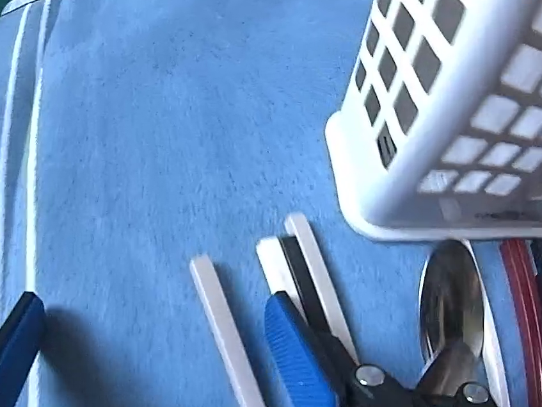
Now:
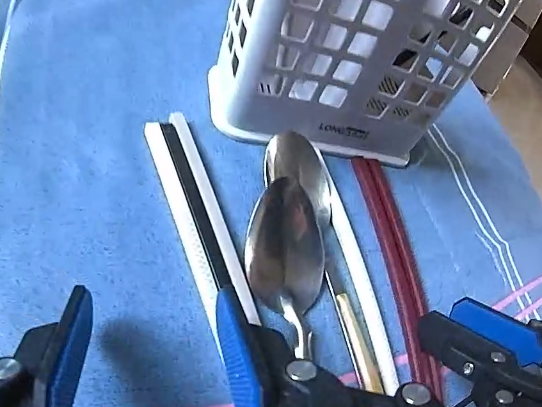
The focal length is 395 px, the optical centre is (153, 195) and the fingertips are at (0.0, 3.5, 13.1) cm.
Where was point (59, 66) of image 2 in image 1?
[117, 133]
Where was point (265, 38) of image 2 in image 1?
[447, 125]
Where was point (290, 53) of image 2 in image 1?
[473, 144]
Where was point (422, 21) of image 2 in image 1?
out of view
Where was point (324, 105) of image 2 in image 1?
[490, 194]
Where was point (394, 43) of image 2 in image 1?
out of view
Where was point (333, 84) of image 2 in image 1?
[507, 173]
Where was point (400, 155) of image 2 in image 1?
out of view
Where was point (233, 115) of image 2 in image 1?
[377, 211]
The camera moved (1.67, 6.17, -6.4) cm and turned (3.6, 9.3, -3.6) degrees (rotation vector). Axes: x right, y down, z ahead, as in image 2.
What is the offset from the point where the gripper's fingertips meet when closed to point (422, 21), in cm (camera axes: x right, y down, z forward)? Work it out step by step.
In image 1: out of view, so can't triangulate
Depth by eye ≈ 13.7 cm
Right of the camera ≈ 12.4 cm
Down from the camera ≈ -8.0 cm
Offset = (right, down, depth) − fingertips = (12.4, -8.0, 13.7) − (0.0, 3.5, 13.1) = (12.4, -11.5, 0.6) cm
Would the fingertips close on that exact spot? no
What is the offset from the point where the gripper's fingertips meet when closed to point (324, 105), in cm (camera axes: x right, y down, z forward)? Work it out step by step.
In image 1: (490, 194)
Lens distortion: too large to triangulate
Depth by eye ≈ 19.0 cm
Right of the camera ≈ 9.0 cm
Down from the camera ≈ -4.8 cm
Offset = (right, down, depth) − fingertips = (9.0, -4.8, 19.0) − (0.0, 3.5, 13.1) = (9.0, -8.3, 5.9) cm
Would the fingertips close on that exact spot? no
